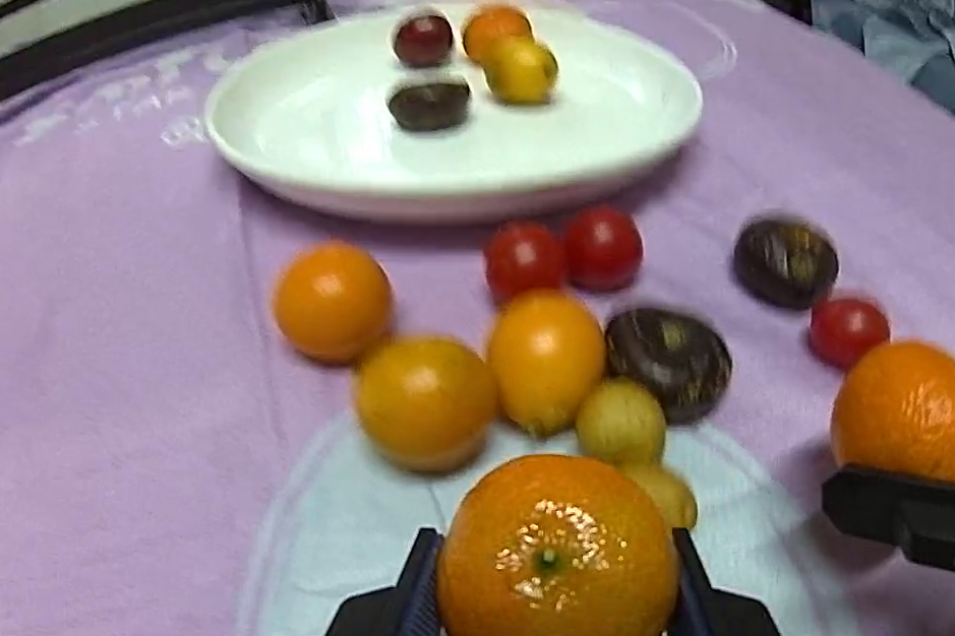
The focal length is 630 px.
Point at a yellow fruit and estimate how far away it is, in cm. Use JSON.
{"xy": [620, 424], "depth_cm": 16.5}
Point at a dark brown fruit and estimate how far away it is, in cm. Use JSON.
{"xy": [677, 356], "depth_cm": 18.5}
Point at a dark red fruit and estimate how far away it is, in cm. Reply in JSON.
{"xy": [846, 328], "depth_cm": 20.2}
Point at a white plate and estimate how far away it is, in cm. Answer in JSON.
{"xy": [298, 117], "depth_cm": 30.0}
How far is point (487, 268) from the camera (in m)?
0.208
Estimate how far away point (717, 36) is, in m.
0.419
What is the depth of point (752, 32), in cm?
44.0
